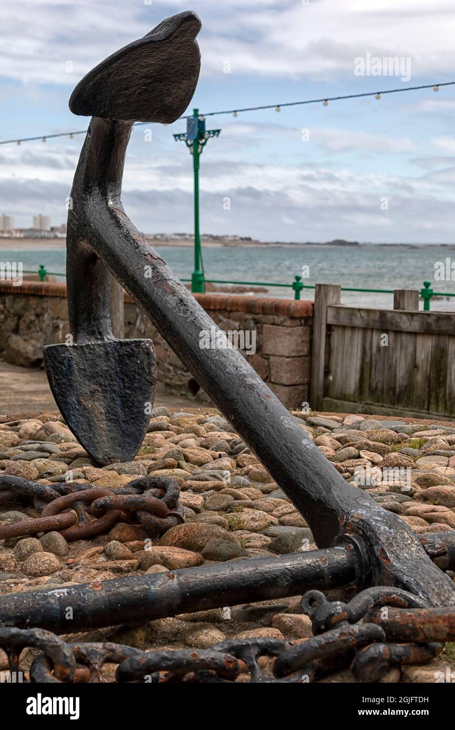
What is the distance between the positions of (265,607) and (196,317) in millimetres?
874

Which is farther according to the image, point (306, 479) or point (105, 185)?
point (105, 185)

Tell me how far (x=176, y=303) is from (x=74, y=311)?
0.95 meters

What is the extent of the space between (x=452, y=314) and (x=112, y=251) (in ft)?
11.9

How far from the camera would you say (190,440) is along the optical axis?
3.81 metres

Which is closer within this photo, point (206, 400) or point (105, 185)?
point (105, 185)

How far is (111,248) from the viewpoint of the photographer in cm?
264

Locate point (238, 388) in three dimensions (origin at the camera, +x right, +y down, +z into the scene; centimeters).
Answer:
(3, 6, 214)

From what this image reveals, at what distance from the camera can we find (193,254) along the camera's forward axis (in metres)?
78.9

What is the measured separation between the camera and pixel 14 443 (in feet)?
12.7

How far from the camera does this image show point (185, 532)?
2393 millimetres

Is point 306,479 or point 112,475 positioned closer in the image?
point 306,479

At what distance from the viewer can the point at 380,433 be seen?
396cm

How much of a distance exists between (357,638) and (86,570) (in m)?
1.01

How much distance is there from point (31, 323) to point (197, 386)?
2778 millimetres

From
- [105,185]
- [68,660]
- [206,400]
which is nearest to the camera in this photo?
[68,660]

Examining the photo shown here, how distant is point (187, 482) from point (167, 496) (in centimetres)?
58

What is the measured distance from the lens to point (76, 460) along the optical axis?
3461 mm

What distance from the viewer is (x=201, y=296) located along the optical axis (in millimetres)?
7668

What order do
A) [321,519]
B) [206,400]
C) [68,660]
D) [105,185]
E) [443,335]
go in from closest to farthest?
1. [68,660]
2. [321,519]
3. [105,185]
4. [443,335]
5. [206,400]

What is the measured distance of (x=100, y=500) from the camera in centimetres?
241

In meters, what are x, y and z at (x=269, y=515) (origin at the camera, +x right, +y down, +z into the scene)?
(0.15, 0.53, 2.72)

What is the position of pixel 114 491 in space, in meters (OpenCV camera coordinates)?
(-0.37, 0.42, 2.55)
